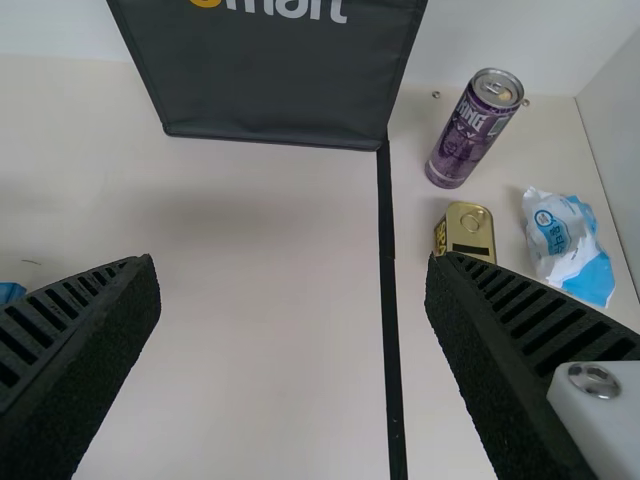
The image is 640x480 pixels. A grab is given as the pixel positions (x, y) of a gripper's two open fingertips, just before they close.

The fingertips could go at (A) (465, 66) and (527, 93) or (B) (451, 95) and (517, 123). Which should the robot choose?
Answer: B

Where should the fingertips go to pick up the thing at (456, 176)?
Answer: [[452, 92], [517, 126]]

